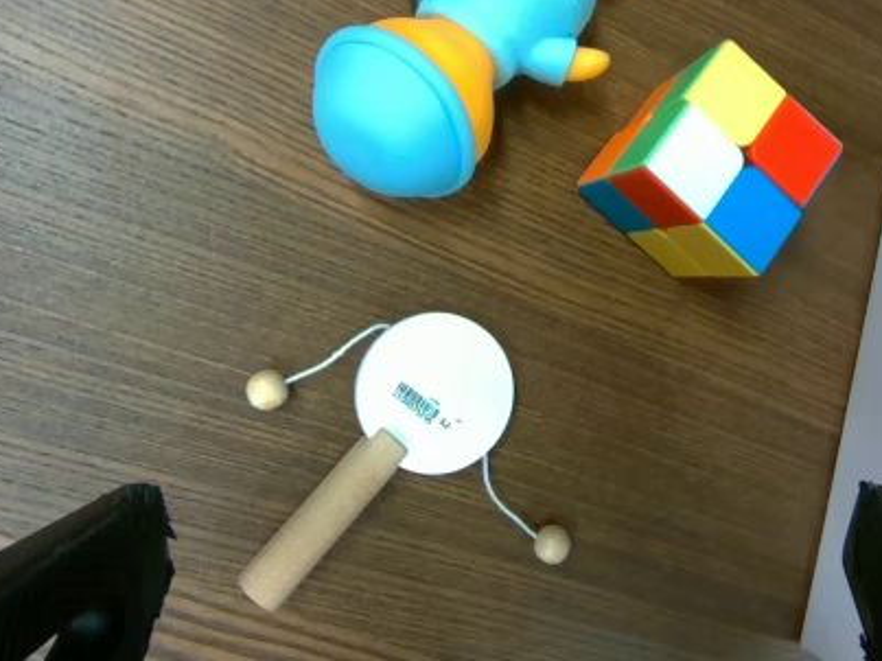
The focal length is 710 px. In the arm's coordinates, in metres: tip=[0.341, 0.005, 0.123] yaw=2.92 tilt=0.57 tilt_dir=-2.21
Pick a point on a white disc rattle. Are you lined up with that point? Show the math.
White disc rattle: pixel (434, 384)
Where the gripper would land: (401, 402)
Error right in the image: about 0.010 m
Error up in the image: about 0.005 m
Image right, in the arm's axes = (cos(yaw), sin(yaw)) = (cos(2.92), sin(2.92)) = (-0.976, 0.220)
Image up, in the arm's axes = (-sin(yaw), cos(yaw)) = (-0.220, -0.976)
Move = error right * image right + error up * image up = 0.010 * (-0.976, 0.220) + 0.005 * (-0.220, -0.976) = (-0.011, -0.003) m
Goal = tip + move = (0.341, 0.005) + (-0.011, -0.003) = (0.330, 0.002) m
Distance to move = sqrt((-0.011)^2 + (-0.003)^2) = 0.011 m
Lined up (within 0.02 m)? 0.011 < 0.02, so yes
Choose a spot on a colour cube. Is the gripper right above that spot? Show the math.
Colour cube: pixel (701, 180)
Where the gripper would land: (401, 402)
Error right in the image: about 0.078 m
Error up in the image: about 0.066 m
Image right, in the arm's axes = (cos(yaw), sin(yaw)) = (cos(2.92), sin(2.92)) = (-0.976, 0.220)
Image up, in the arm's axes = (-sin(yaw), cos(yaw)) = (-0.220, -0.976)
Move = error right * image right + error up * image up = 0.078 * (-0.976, 0.220) + 0.066 * (-0.220, -0.976) = (-0.091, -0.047) m
Goal = tip + move = (0.341, 0.005) + (-0.091, -0.047) = (0.250, -0.042) m
Distance to move = sqrt((-0.091)^2 + (-0.047)^2) = 0.102 m
Lined up (within 0.02 m)? 0.102 >= 0.02, so no
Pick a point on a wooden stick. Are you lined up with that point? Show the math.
Wooden stick: pixel (274, 574)
Where the gripper would land: (401, 402)
Error right in the image: about -0.036 m
Error up in the image: about -0.046 m
Image right, in the arm's axes = (cos(yaw), sin(yaw)) = (cos(2.92), sin(2.92)) = (-0.976, 0.220)
Image up, in the arm's axes = (-sin(yaw), cos(yaw)) = (-0.220, -0.976)
Move = error right * image right + error up * image up = -0.036 * (-0.976, 0.220) + (-0.046) * (-0.220, -0.976) = (0.045, 0.037) m
Goal = tip + move = (0.341, 0.005) + (0.045, 0.037) = (0.386, 0.042) m
Distance to move = sqrt(0.045^2 + 0.037^2) = 0.058 m
Lined up (within 0.02 m)? 0.058 >= 0.02, so no
